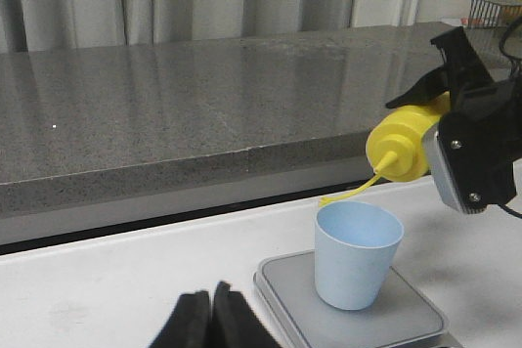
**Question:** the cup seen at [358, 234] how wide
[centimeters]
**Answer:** Around 6.7 cm across.

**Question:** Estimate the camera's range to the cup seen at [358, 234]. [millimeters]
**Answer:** The camera is 463 mm from the cup seen at [358, 234].

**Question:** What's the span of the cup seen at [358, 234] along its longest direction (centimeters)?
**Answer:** 10.2 cm.

